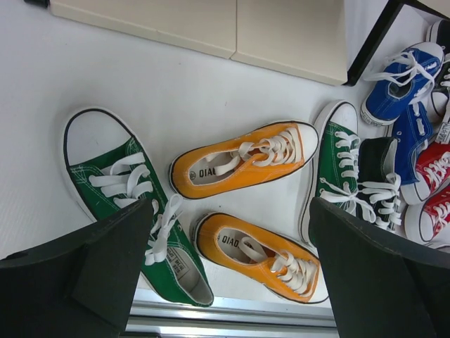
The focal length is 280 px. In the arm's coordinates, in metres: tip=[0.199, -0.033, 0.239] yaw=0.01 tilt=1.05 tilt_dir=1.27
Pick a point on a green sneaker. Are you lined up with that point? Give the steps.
Green sneaker: pixel (108, 172)
Going straight down, the gripper lands at: (164, 202)
Error right in the image ≈ -0.052 m
Error up in the image ≈ 0.031 m
Image right, in the arm's axes = (cos(yaw), sin(yaw)) = (cos(0.01), sin(0.01)) = (1.000, 0.010)
Image up, in the arm's axes = (-sin(yaw), cos(yaw)) = (-0.010, 1.000)
Move = error right × image right + error up × image up = -0.052 × (1.000, 0.010) + 0.031 × (-0.010, 1.000) = (-0.052, 0.030) m
Target = tip + move = (0.199, -0.033) + (-0.052, 0.030) = (0.147, -0.003) m
Length of the move = √((-0.052)² + 0.030²) = 0.060 m
Lined up (within 0.02 m)? 0.060 ≥ 0.02, so no
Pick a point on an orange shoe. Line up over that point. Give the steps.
Orange shoe: pixel (271, 153)
Going straight down, the gripper lands at: (164, 202)
Error right in the image ≈ 0.144 m
Error up in the image ≈ 0.063 m
Image right, in the arm's axes = (cos(yaw), sin(yaw)) = (cos(0.01), sin(0.01)) = (1.000, 0.010)
Image up, in the arm's axes = (-sin(yaw), cos(yaw)) = (-0.010, 1.000)
Move = error right × image right + error up × image up = 0.144 × (1.000, 0.010) + 0.063 × (-0.010, 1.000) = (0.143, 0.064) m
Target = tip + move = (0.199, -0.033) + (0.143, 0.064) = (0.342, 0.031) m
Length of the move = √(0.143² + 0.064²) = 0.157 m
Lined up already (within 0.02 m)? 0.157 ≥ 0.02, so no
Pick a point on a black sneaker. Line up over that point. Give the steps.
Black sneaker: pixel (378, 183)
Going straight down, the gripper lands at: (164, 202)
Error right in the image ≈ 0.368 m
Error up in the image ≈ 0.027 m
Image right, in the arm's axes = (cos(yaw), sin(yaw)) = (cos(0.01), sin(0.01)) = (1.000, 0.010)
Image up, in the arm's axes = (-sin(yaw), cos(yaw)) = (-0.010, 1.000)
Move = error right × image right + error up × image up = 0.368 × (1.000, 0.010) + 0.027 × (-0.010, 1.000) = (0.368, 0.031) m
Target = tip + move = (0.199, -0.033) + (0.368, 0.031) = (0.567, -0.002) m
Length of the move = √(0.368² + 0.031²) = 0.369 m
Lined up already (within 0.02 m)? 0.369 ≥ 0.02, so no
